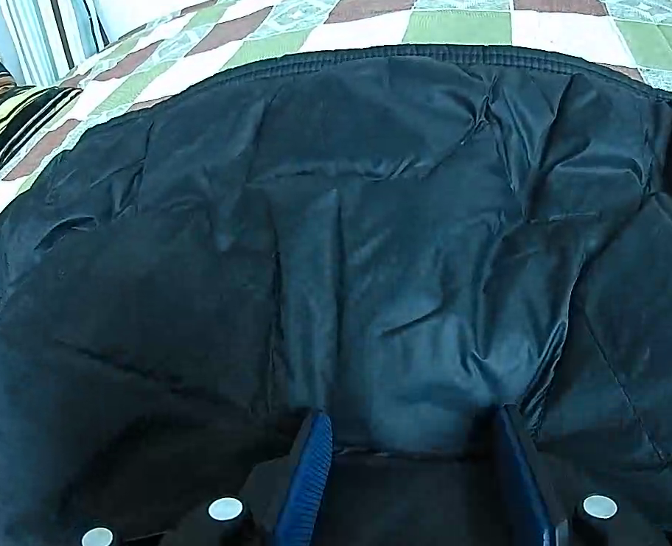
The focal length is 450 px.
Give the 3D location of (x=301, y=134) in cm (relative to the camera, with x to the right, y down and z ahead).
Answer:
(-1.5, -5.6, 17.9)

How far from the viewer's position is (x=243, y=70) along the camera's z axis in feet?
0.740

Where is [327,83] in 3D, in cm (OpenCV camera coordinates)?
(-0.6, -8.3, 18.6)

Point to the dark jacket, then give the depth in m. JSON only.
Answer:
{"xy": [482, 260], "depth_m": 0.130}

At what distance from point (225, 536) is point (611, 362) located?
104mm

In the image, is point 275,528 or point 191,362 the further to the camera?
point 191,362

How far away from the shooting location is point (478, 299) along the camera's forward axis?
0.403 ft

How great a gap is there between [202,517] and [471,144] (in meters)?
0.146

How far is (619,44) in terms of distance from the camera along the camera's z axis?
296 mm

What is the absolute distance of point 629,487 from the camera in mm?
83

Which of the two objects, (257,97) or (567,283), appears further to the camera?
(257,97)

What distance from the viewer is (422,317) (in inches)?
4.85

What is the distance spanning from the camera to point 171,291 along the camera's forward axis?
0.146 m

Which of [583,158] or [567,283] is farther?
[583,158]

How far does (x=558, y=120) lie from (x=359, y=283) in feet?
0.351

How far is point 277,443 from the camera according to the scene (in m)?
0.115

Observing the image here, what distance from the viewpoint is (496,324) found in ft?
0.384

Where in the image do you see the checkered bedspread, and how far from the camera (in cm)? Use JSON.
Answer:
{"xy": [467, 2], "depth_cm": 40.3}

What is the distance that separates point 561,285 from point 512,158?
5.6cm
